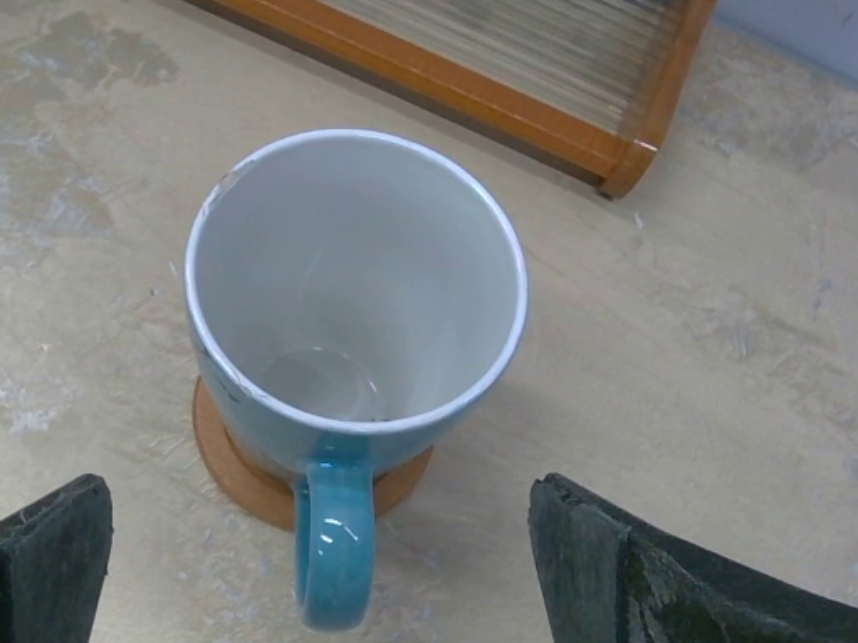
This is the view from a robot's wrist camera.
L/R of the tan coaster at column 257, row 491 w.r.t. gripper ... left
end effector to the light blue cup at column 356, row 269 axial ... 9.4 cm
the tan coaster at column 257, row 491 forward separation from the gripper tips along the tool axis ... 5.7 cm
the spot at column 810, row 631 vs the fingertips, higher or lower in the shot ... lower
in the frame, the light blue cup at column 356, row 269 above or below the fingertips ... above
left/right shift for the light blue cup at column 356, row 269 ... right 1.1 cm
